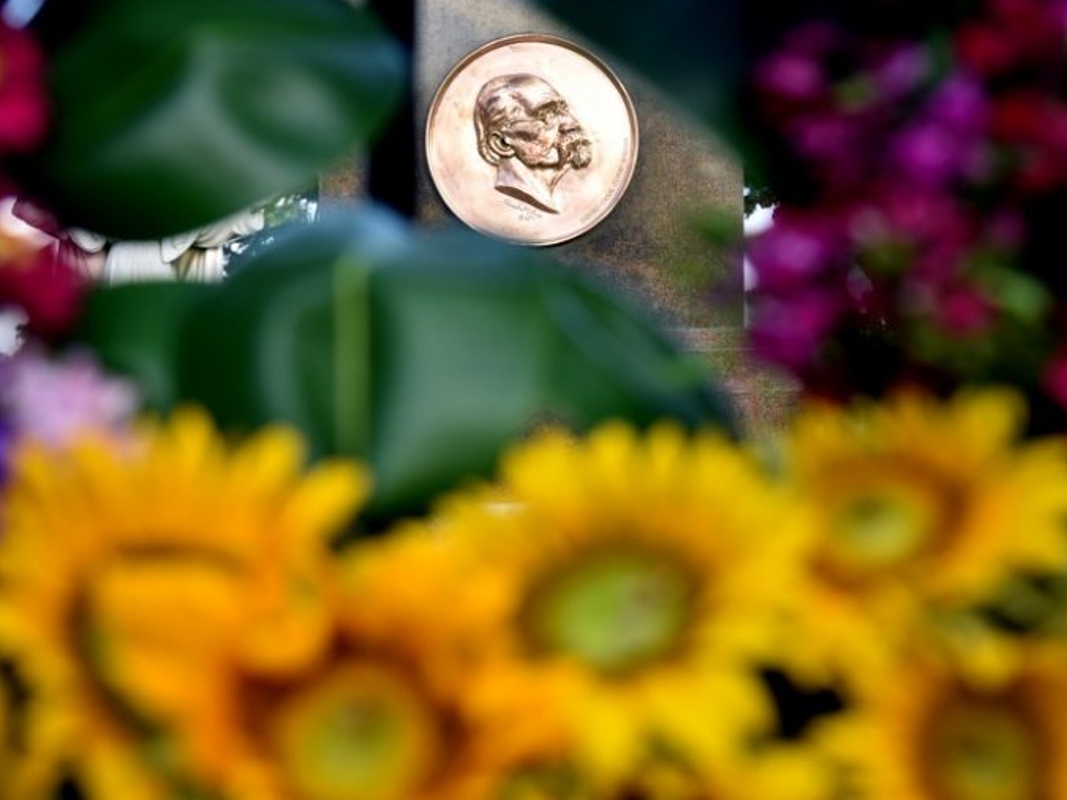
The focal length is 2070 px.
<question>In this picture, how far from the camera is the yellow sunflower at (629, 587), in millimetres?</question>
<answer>672 millimetres.</answer>
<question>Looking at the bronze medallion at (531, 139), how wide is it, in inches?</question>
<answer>17.1 inches.</answer>
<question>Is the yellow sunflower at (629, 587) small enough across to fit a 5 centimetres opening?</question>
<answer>No.</answer>
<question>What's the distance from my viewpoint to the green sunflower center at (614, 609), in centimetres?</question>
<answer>67.3 centimetres.</answer>
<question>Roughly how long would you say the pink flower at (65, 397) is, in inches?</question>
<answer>2.0 inches.</answer>
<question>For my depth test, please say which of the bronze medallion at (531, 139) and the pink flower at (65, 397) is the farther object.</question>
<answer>The bronze medallion.</answer>
